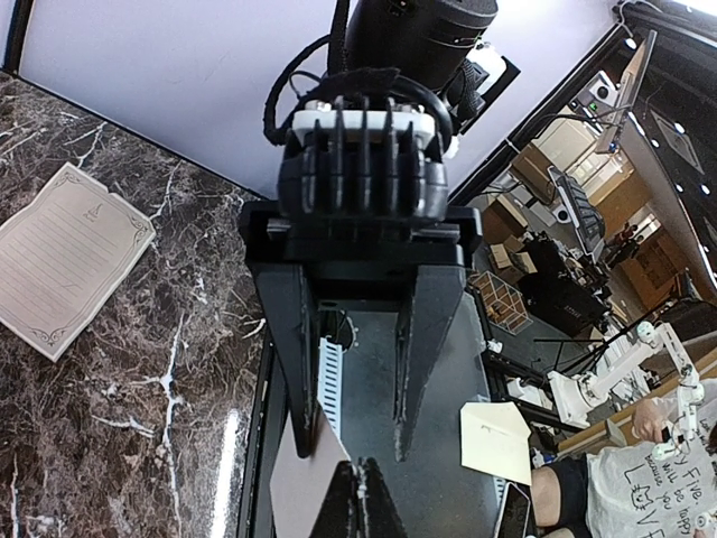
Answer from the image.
How far away from the viewer does point (233, 252) sit? No need to be exact. Roughly 59 cm.
Tell me if point (63, 239) is farther away than point (453, 35). Answer yes or no. Yes.
Checking: how far is point (527, 223) from my camera right now? No need to be exact. Roughly 355 cm.
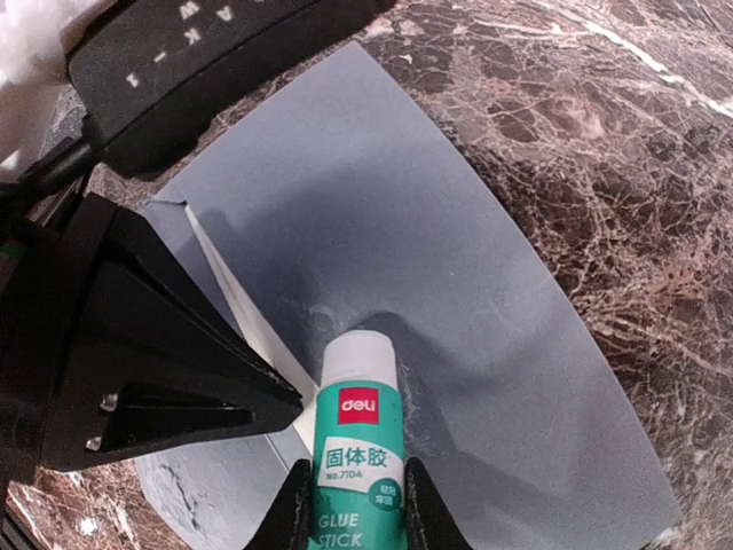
How far away from the viewer does the glue stick seen at (359, 440) sit? No need to be exact. Roughly 8 cm.
Tell me if point (129, 80) is farther away than point (637, 368). Answer yes or no. No.
Checking: how far is the letter seen at (239, 305) from my camera right now? No need to be exact. Roughly 14 cm.
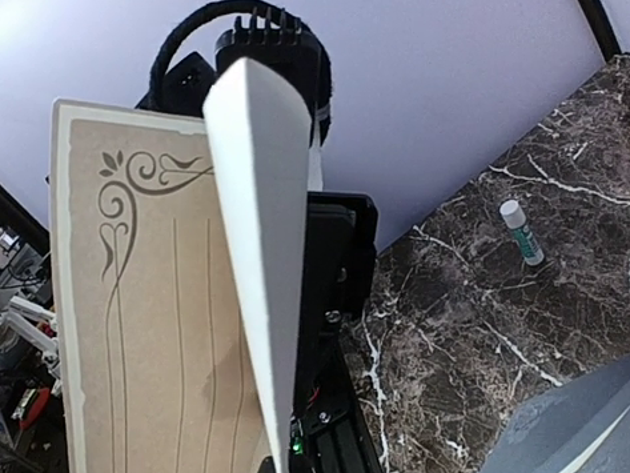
How far away from the viewer does point (617, 189) sit? No need to be exact. Roughly 49 cm.
Tell me if point (434, 229) is farther away than the small glue stick seen at (522, 233). Answer yes or no. Yes.
Checking: how far is point (494, 369) from my camera right now? No need to be exact. Roughly 45 cm.
